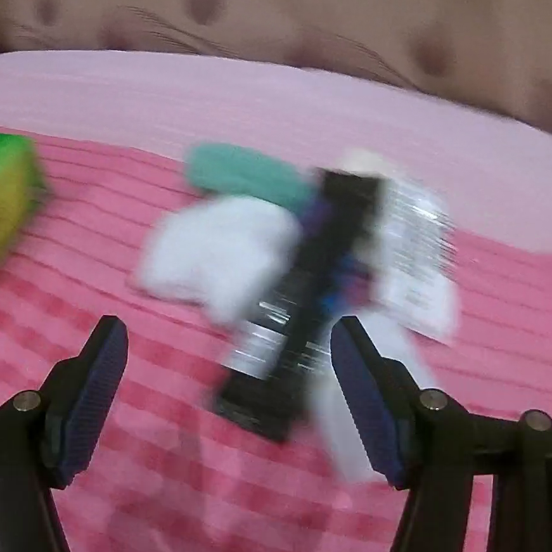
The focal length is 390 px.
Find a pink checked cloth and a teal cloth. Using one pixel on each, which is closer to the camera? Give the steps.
Pink checked cloth: pixel (190, 513), depth ≈ 13.1 cm
Teal cloth: pixel (215, 167), depth ≈ 22.6 cm
Depths: 13.1 < 22.6
Closer to the camera: pink checked cloth
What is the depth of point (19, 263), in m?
0.230
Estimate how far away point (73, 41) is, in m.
0.523
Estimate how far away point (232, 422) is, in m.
0.162
